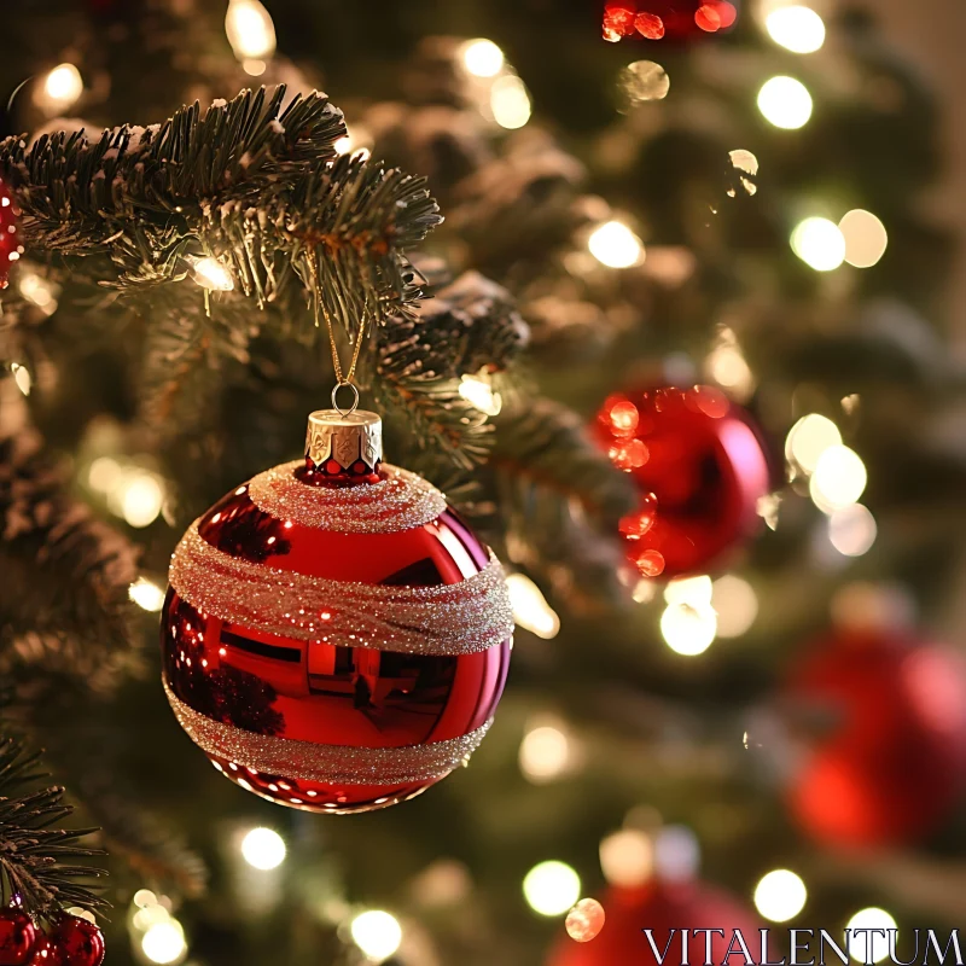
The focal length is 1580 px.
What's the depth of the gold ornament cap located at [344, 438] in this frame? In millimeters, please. 371
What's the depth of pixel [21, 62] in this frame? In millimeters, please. 529
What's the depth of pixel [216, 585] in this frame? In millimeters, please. 361
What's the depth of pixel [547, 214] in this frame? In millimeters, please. 537
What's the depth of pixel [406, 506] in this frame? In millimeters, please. 369
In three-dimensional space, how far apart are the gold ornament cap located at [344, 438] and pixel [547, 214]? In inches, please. 7.6
